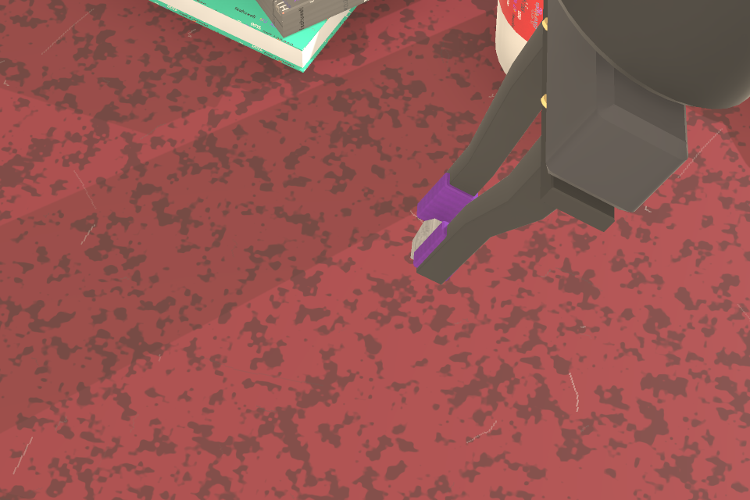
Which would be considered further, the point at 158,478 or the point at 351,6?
the point at 351,6

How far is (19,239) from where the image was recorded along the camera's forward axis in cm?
113.3

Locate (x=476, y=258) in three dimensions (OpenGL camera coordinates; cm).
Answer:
(5.0, -0.4, -112.5)

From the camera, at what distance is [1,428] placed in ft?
3.508

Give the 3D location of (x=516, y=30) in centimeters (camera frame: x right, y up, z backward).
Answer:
(7.2, 11.2, -115.6)

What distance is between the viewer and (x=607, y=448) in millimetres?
1062

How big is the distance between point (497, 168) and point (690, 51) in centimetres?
11.1

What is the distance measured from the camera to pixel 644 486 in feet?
3.447

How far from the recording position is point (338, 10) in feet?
3.906

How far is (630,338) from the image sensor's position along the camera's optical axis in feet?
3.601

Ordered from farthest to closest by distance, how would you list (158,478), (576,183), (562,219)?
1. (562,219)
2. (158,478)
3. (576,183)

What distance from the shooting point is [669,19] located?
0.588 metres

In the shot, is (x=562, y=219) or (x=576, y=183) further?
(x=562, y=219)

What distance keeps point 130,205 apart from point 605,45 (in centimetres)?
57.6

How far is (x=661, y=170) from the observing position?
605mm

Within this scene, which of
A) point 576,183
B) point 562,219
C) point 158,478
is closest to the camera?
point 576,183

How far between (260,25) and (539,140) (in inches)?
22.28

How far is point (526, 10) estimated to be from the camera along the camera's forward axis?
113.8cm

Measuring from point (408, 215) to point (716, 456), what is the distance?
200mm

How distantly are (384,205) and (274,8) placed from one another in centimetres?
12.2

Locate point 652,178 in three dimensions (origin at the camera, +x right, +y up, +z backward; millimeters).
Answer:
(74, 19, -607)

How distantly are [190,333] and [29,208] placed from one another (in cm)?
11.3
